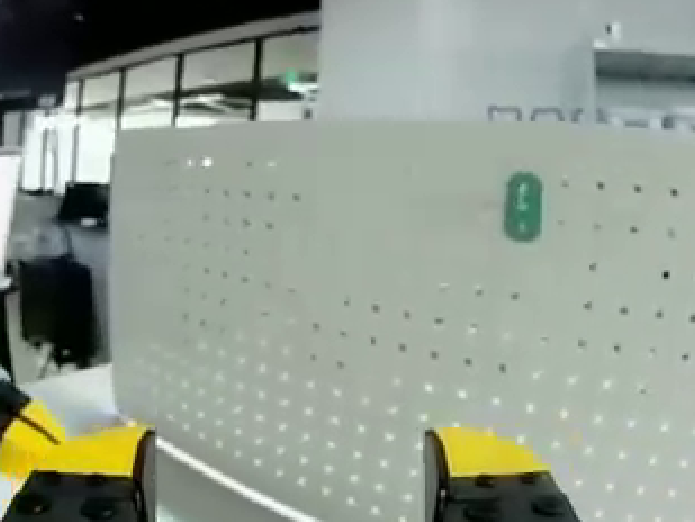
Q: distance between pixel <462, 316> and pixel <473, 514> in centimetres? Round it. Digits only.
26
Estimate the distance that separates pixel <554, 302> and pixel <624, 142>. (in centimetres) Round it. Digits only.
11
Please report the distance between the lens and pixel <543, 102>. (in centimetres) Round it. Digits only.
246
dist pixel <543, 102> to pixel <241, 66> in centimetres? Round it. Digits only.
269
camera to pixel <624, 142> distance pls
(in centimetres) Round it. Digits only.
26
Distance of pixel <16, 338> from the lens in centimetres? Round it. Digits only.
241
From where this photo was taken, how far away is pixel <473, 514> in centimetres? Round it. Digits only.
7
